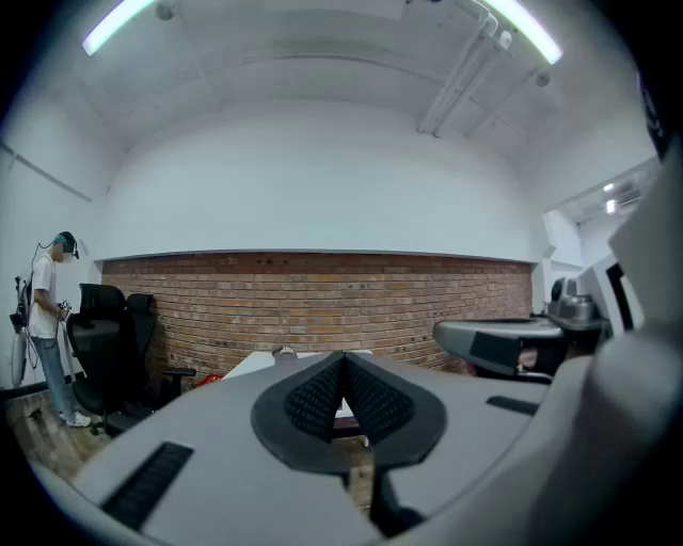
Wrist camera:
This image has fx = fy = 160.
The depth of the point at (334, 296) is 108.9 centimeters.
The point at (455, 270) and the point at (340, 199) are 113.0 centimeters apart.
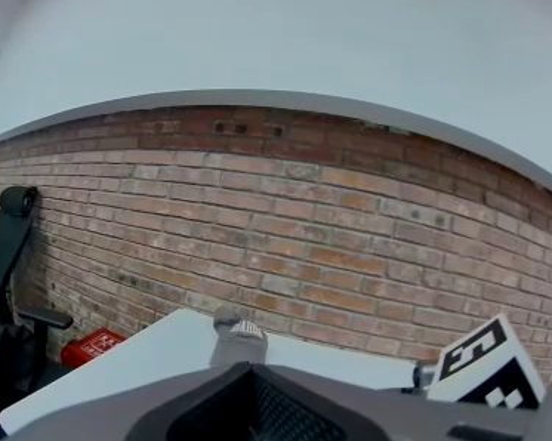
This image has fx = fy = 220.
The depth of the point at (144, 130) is 75.5 centimeters.
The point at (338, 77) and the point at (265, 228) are 46.0 centimeters apart.
